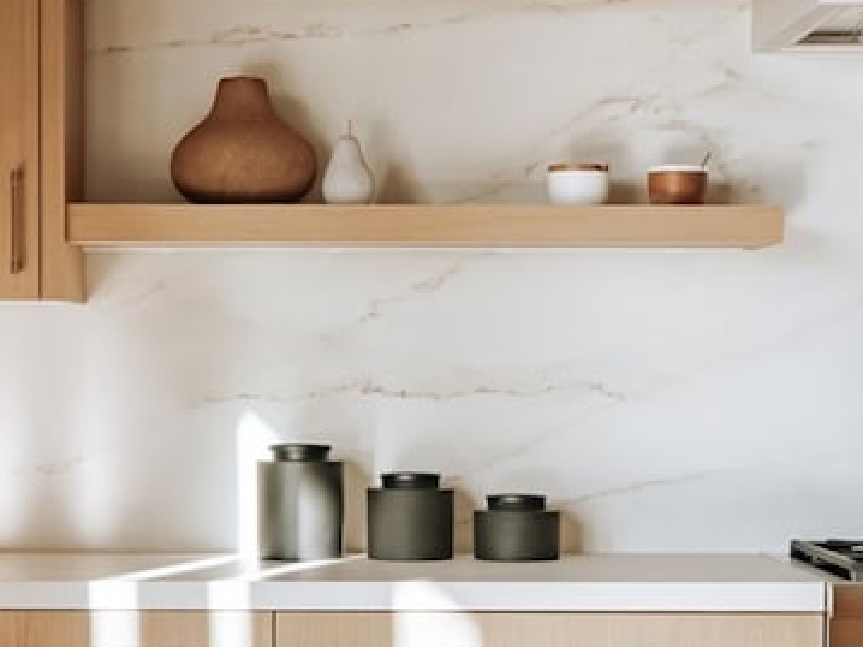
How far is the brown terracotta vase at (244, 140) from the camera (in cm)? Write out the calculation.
Edges: (169, 160), (318, 160)
Physical size ≈ 25.4 cm
Size in pixels = 318 − 169 = 149 px
Focal length ≈ 1890 px
Depth = focal length × physical size / size in pixels = 1890 × 25.4 / 149 = 322.2 cm
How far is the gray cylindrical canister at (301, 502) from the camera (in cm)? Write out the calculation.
Edges: (301, 443), (301, 563)
Physical size ≈ 20.6 cm
Size in pixels = 563 − 443 = 120 px
Depth = focal length × physical size / size in pixels = 1890 × 20.6 / 120 = 324.4 cm
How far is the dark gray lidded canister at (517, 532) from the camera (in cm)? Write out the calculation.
Edges: (472, 528), (561, 528)
Physical size ≈ 14.9 cm
Size in pixels = 561 − 472 = 89 px
Depth = focal length × physical size / size in pixels = 1890 × 14.9 / 89 = 316.4 cm
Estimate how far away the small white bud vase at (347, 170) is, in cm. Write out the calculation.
Edges: (347, 126), (347, 205)
Physical size ≈ 13.5 cm
Size in pixels = 205 − 126 = 79 px
Depth = focal length × physical size / size in pixels = 1890 × 13.5 / 79 = 323.0 cm
